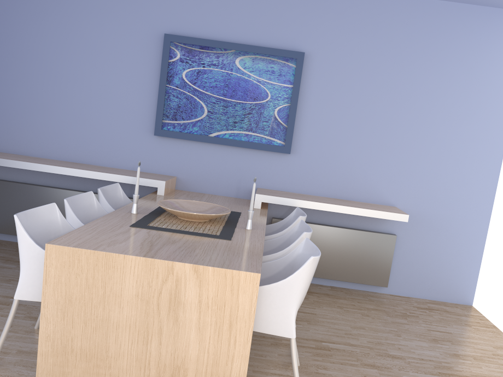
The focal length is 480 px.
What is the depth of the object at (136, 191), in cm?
317.3
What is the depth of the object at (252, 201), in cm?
316.5
